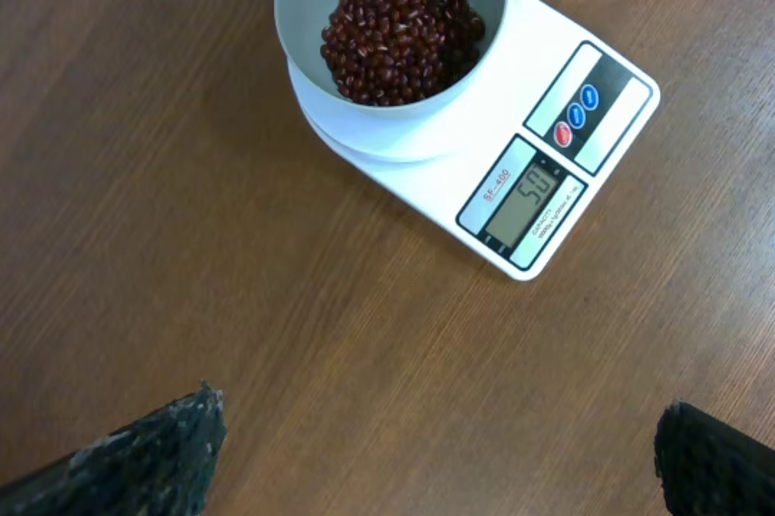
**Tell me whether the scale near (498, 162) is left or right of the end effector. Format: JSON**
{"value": "right"}

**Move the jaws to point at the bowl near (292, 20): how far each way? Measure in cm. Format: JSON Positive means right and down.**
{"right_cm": -8.3, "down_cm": -7.8}

